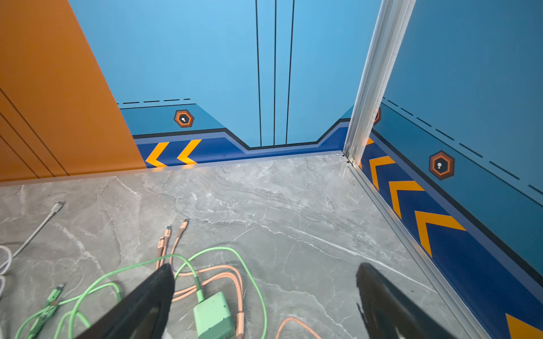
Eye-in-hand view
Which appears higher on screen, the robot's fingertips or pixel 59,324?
The robot's fingertips.
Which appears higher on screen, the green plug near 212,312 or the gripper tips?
The gripper tips.
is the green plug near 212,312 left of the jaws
Yes.
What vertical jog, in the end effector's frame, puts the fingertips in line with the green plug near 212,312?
Down by 18.1 centimetres.
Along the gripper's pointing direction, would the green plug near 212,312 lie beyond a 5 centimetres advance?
Yes.
